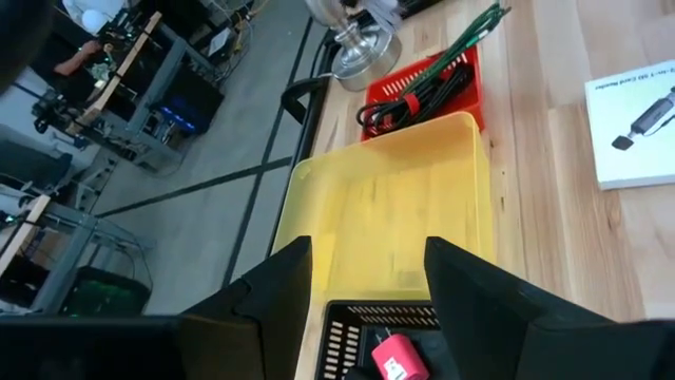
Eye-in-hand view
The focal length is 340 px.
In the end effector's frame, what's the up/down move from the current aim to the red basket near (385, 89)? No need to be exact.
3 centimetres up
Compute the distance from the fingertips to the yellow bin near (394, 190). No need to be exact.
34 centimetres
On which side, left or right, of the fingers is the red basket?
right
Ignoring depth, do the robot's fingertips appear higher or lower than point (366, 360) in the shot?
higher
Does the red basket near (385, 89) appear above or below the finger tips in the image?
above
